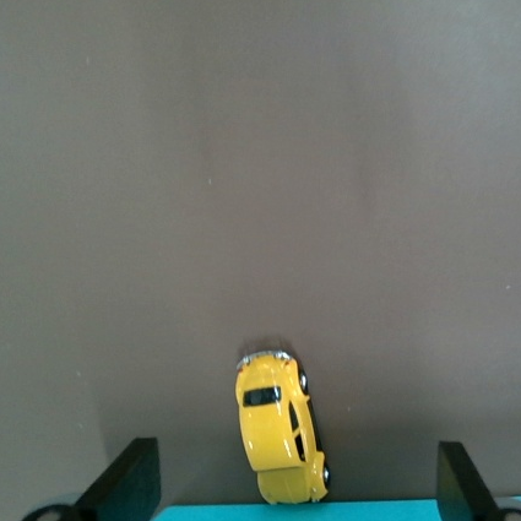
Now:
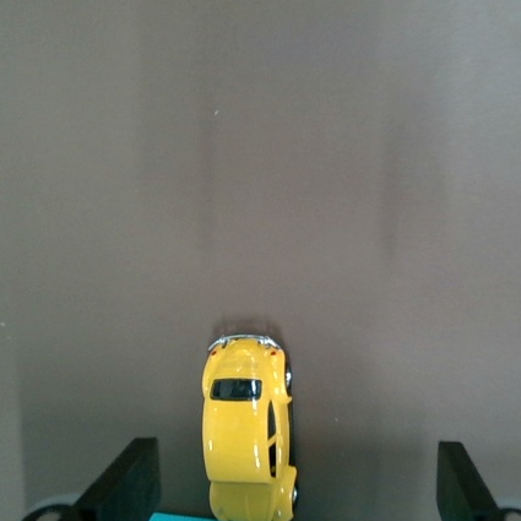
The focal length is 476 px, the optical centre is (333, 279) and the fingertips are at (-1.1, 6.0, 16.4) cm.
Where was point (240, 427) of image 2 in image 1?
[271, 426]
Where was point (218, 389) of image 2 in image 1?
[249, 398]
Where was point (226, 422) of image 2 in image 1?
[259, 423]
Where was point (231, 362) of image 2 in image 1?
[255, 375]
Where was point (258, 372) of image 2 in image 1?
[277, 380]
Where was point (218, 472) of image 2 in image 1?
[260, 464]
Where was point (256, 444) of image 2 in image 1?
[285, 437]
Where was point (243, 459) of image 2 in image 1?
[277, 451]
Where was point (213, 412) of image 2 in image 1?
[248, 417]
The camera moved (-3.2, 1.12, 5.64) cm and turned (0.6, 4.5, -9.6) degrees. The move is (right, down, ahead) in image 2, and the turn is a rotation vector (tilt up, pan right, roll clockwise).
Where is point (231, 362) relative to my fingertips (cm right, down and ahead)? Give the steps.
Same point in image 1: (255, 375)
Lens distortion: small
With the camera's turn undone = (255, 375) rotated by (-0.6, -4.5, 9.6) degrees = (200, 364)
Parallax in x = 200 - 231 = -31 px
Pixels from centre = 200 - 333 = -133 px
Depth = (focal length · move right - pixels from centre · move ahead) / parallax = (476 · (-3.2) - (-133) · 5.64) / (-31) = (-1523.2 - (-750.12)) / (-31) = -773.08 / (-31) = 24.9 cm
Right of the camera = (x - centre x) · depth / focal length = (231 - 333) · 24.9 / 476 = -5.3 cm
Down from the camera = (y - centre y) · depth / focal length = (362 - 279) · 24.9 / 476 = 4.3 cm
Offset = (right, down, depth) - fingertips = (-5.3, 4.3, 24.9) - (-1.1, 6.0, 16.4) = (-4.2, -1.7, 8.5) cm
Between the fingers? no
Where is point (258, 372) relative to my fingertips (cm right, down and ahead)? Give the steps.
Same point in image 1: (277, 380)
Lens distortion: small
With the camera's turn undone = (277, 380) rotated by (-0.6, -4.5, 9.6) degrees = (222, 373)
Parallax in x = 222 - 258 = -36 px
Pixels from centre = 222 - 333 = -111 px
Depth = (focal length · move right - pixels from centre · move ahead) / parallax = (476 · (-3.2) - (-111) · 5.64) / (-36) = (-1523.2 - (-626.04)) / (-36) = -897.16 / (-36) = 24.9 cm
Right of the camera = (x - centre x) · depth / focal length = (258 - 333) · 24.9 / 476 = -3.9 cm
Down from the camera = (y - centre y) · depth / focal length = (372 - 279) · 24.9 / 476 = 4.9 cm
Offset = (right, down, depth) - fingertips = (-3.9, 4.9, 24.9) - (-1.1, 6.0, 16.4) = (-2.8, -1.1, 8.5) cm
Between the fingers? no
